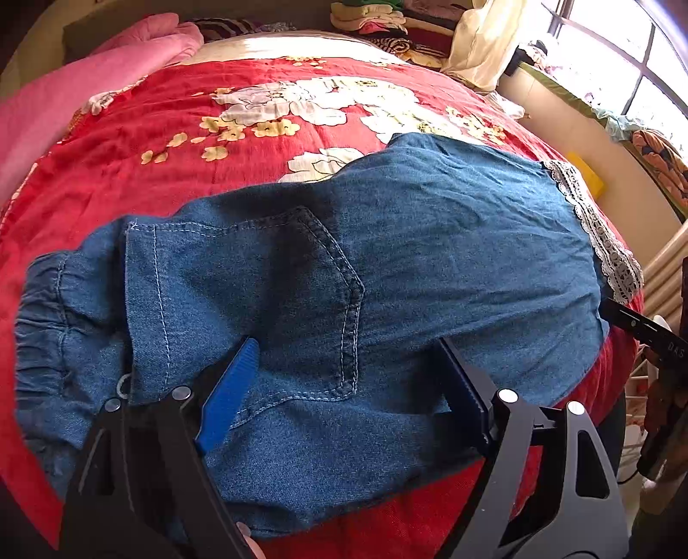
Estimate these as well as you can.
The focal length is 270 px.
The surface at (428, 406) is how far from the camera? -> 96 millimeters.
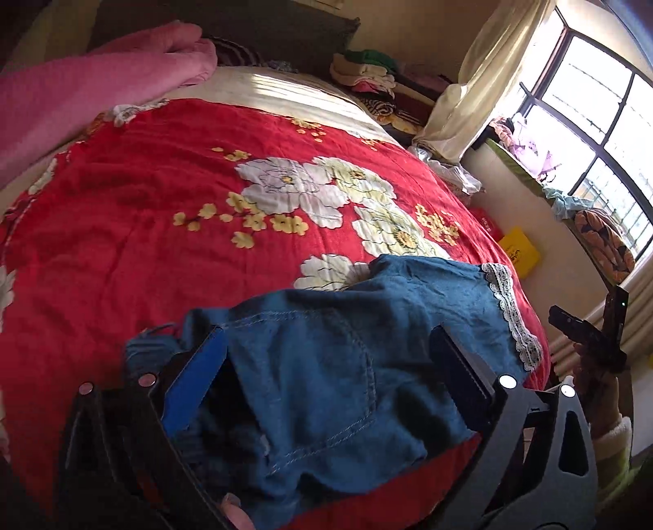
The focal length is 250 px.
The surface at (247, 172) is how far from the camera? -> 312 millimeters.
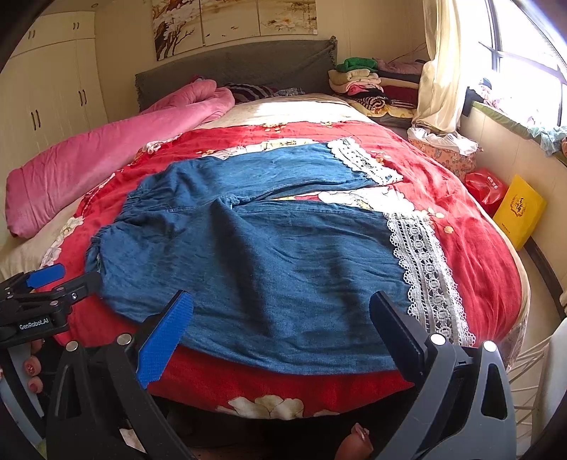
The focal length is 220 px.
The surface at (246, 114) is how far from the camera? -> 1001 millimeters.
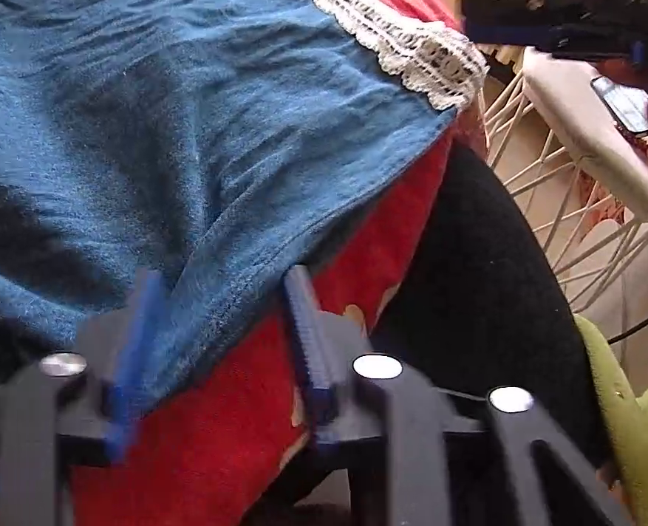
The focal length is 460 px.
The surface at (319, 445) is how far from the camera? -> 72 millimeters.
